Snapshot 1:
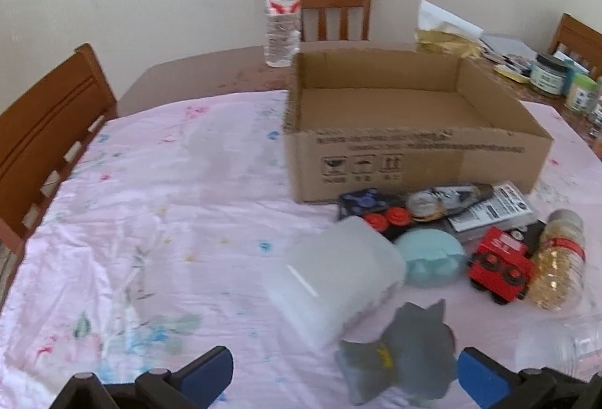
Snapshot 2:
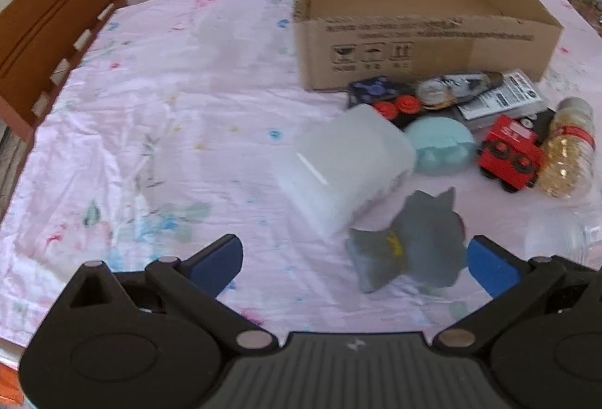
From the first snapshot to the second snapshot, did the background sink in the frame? no
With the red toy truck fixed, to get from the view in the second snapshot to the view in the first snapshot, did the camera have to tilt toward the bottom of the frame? no
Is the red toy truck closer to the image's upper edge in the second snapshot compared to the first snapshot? yes
